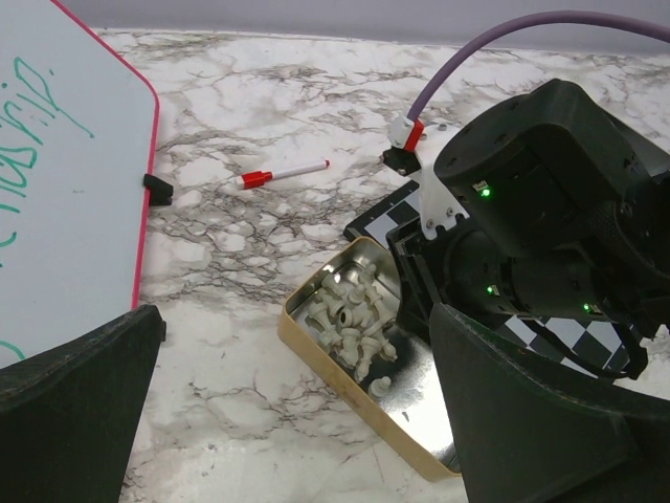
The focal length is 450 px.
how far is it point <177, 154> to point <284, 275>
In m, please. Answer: 0.190 m
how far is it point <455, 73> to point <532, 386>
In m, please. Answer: 0.674 m
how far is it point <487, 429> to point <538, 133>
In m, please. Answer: 0.135 m
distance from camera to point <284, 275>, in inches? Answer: I'd estimate 17.4 in.
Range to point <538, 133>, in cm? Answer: Around 19.1 cm.
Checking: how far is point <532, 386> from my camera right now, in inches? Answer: Approximately 3.3 in.
